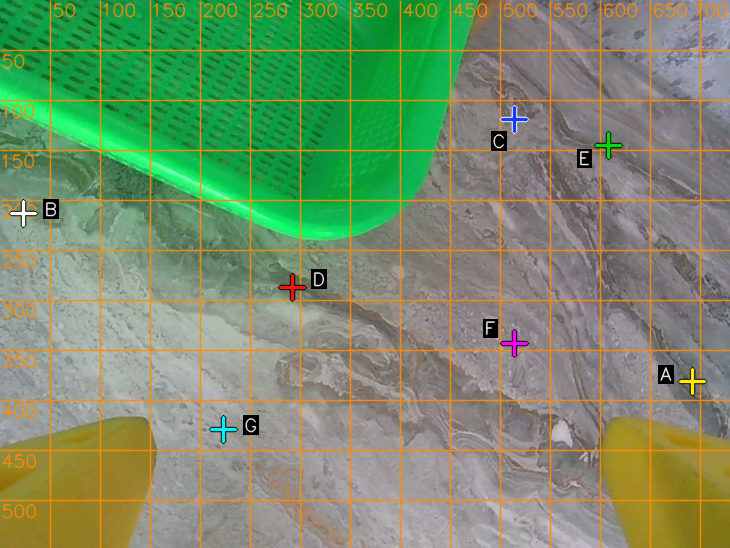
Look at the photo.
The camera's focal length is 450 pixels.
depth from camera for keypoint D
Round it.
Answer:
29 cm
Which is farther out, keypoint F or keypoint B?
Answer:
keypoint F
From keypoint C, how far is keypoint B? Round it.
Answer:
38 cm
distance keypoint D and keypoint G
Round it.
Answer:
9 cm
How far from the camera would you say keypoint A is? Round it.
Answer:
41 cm
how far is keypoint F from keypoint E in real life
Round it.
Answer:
25 cm
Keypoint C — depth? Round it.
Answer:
41 cm
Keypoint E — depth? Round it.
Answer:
45 cm
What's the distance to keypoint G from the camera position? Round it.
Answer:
25 cm
